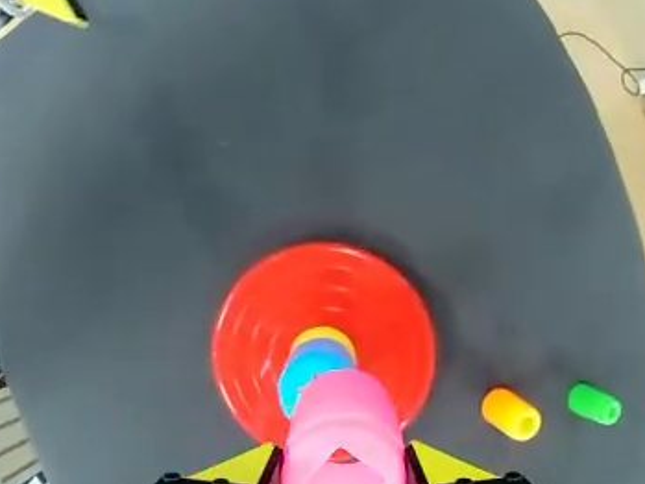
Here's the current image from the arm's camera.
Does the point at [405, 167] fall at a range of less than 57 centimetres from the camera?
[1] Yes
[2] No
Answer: 1
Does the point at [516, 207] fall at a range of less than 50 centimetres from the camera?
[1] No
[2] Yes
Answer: 2
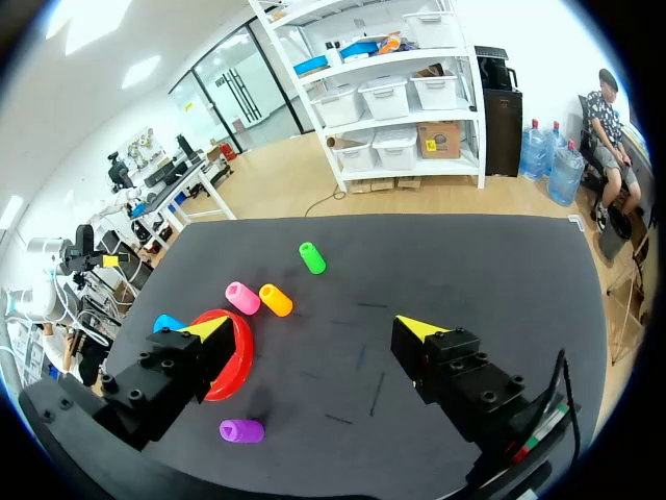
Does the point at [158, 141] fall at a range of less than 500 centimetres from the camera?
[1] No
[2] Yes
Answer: 2
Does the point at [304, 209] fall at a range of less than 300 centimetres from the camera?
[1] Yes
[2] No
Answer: 1
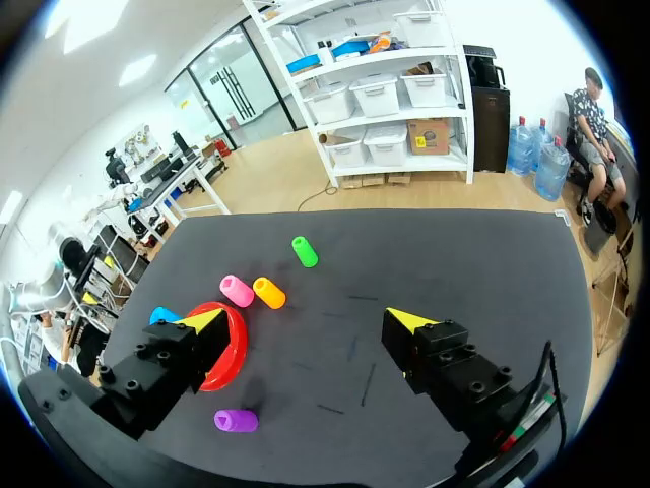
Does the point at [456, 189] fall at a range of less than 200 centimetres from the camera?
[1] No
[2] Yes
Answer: 2
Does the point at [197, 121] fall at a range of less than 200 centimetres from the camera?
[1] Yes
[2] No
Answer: 2
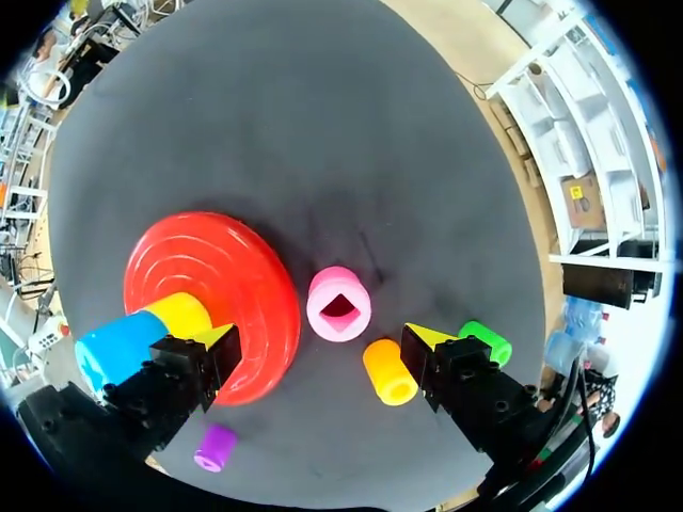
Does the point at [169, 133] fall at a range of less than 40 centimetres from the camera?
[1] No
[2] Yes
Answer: 2
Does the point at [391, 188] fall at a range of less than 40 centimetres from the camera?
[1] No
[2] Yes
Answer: 2
